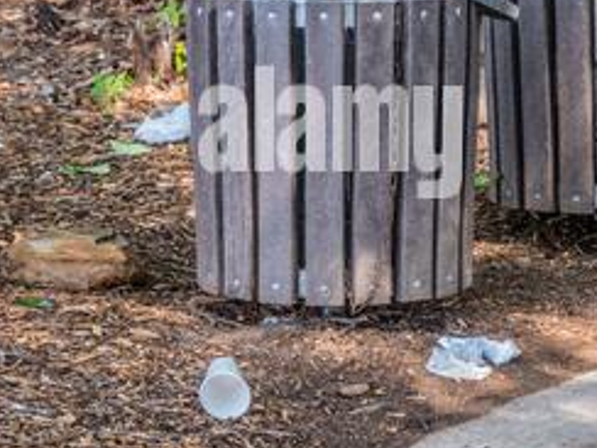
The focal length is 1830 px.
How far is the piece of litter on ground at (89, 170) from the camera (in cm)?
748.8
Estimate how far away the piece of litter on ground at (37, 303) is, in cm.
554.3
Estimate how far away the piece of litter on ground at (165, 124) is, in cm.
801.6
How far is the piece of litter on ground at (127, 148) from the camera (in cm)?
782.6
